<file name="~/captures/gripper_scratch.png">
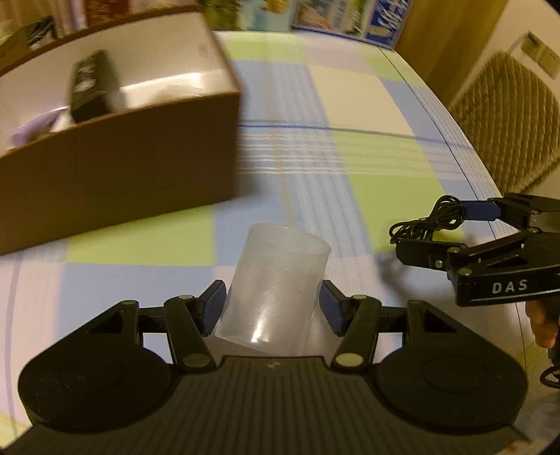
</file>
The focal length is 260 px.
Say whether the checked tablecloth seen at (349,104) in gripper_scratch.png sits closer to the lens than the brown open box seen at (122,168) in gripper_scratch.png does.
no
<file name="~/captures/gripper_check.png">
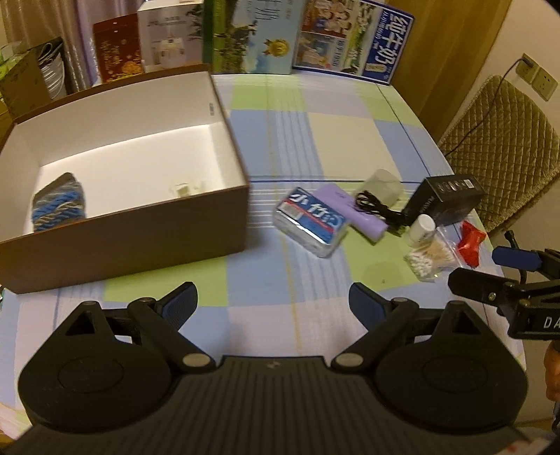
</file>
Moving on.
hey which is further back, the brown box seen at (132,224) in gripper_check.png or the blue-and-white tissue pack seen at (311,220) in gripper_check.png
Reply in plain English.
Comparing how far the brown box seen at (132,224) in gripper_check.png and the blue-and-white tissue pack seen at (311,220) in gripper_check.png are from the camera, the farther is the blue-and-white tissue pack.
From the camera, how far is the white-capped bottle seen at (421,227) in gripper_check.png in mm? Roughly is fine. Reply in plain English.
The white-capped bottle seen at (421,227) in gripper_check.png is at a depth of 297 millimetres.
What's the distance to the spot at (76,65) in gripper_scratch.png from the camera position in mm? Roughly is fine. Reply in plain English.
The spot at (76,65) in gripper_scratch.png has a depth from the camera of 201 millimetres.
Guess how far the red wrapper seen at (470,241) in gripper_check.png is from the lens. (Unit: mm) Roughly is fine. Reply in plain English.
In camera coordinates, the red wrapper seen at (470,241) in gripper_check.png has a depth of 321 millimetres.
